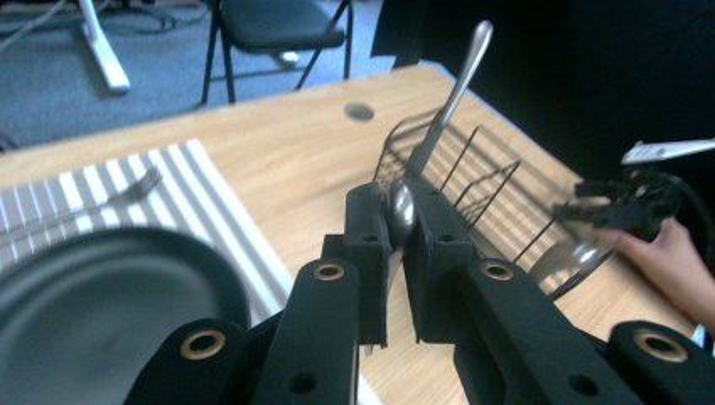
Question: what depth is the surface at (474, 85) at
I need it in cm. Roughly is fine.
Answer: About 164 cm.

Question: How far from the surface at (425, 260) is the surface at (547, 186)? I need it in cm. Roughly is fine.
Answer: About 57 cm.

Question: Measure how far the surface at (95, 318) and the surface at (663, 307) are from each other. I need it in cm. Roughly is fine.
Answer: About 62 cm.

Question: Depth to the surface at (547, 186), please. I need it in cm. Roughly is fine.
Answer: About 57 cm.

